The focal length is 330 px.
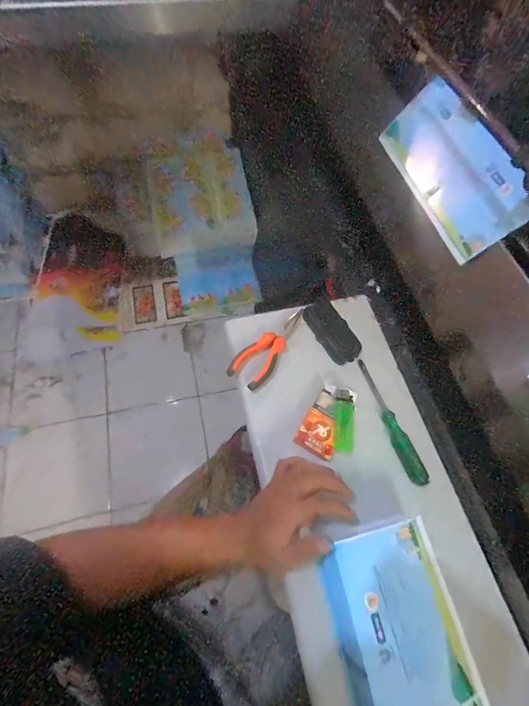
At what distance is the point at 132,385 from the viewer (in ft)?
3.895

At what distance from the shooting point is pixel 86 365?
1.221 m

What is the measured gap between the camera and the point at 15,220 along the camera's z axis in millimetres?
1210

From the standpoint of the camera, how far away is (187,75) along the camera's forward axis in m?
1.086

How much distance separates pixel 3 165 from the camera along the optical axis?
1178 millimetres

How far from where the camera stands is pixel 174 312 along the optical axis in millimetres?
1335

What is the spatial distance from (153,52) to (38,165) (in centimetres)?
59.0

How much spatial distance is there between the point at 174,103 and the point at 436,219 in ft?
3.500

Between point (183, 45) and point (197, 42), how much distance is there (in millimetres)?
49

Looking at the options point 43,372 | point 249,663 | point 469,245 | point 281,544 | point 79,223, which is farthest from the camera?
point 79,223

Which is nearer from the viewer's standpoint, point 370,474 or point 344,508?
point 344,508

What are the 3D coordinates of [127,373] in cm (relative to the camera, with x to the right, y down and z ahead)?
(-50.6, 7.5, 121.8)

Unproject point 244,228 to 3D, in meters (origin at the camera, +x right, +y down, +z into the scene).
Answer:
(-0.078, -0.482, 1.280)

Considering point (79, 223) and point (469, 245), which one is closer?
point (469, 245)

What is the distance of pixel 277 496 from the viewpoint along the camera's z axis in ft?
1.256

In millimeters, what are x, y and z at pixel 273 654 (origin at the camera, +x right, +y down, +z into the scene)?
(11, 386, 422)

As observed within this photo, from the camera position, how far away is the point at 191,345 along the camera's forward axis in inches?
49.42

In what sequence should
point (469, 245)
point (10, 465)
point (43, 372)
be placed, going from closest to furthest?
1. point (469, 245)
2. point (10, 465)
3. point (43, 372)

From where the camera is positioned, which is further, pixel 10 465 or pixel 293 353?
pixel 10 465

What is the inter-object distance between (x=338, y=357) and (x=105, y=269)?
117.2cm

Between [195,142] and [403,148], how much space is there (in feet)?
2.752

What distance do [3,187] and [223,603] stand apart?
1468 mm

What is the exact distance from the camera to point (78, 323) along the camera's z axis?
1257 mm
